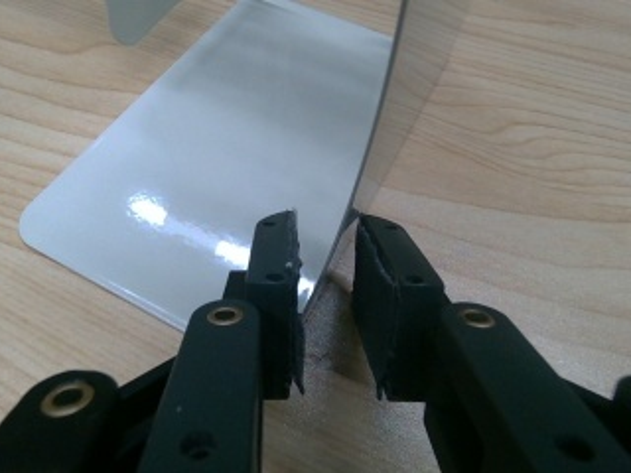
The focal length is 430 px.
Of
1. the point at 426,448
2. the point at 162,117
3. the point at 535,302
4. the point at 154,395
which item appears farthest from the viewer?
the point at 162,117

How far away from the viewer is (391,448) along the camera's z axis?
0.314ft

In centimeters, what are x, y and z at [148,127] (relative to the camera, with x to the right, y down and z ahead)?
(-5.5, -3.6, 13.7)

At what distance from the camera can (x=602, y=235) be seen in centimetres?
13.1

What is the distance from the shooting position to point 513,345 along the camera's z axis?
2.51 inches

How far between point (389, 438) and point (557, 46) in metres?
0.17

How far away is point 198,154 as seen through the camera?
133 mm

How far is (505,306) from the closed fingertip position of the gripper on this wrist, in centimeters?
4.9

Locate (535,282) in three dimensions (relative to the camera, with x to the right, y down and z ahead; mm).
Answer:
(60, 13, 120)

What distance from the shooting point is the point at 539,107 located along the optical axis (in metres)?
0.16

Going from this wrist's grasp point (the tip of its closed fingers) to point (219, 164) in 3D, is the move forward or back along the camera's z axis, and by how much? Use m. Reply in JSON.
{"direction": "forward", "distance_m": 0.019}

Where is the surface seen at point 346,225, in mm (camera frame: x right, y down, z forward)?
(7, -3, 105)

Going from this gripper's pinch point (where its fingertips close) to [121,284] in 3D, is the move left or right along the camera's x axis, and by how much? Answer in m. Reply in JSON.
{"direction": "left", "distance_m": 0.053}

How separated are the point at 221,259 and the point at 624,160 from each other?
135mm

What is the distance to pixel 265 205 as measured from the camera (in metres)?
0.12

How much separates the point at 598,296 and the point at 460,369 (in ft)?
0.27

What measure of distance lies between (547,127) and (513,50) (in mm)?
42

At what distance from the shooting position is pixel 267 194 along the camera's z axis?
0.13 metres

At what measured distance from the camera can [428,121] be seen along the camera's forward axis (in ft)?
0.49

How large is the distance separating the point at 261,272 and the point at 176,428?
3.3 cm

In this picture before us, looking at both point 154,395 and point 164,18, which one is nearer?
point 154,395

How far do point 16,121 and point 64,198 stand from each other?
4.0 cm

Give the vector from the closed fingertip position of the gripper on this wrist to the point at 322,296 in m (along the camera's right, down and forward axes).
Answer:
(-0.001, 0.007, 0.000)

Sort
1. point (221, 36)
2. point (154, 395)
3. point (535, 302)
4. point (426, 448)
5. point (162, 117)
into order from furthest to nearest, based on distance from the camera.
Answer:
point (221, 36)
point (162, 117)
point (535, 302)
point (426, 448)
point (154, 395)

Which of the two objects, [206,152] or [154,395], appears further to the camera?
[206,152]

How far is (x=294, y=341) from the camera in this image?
7.8cm
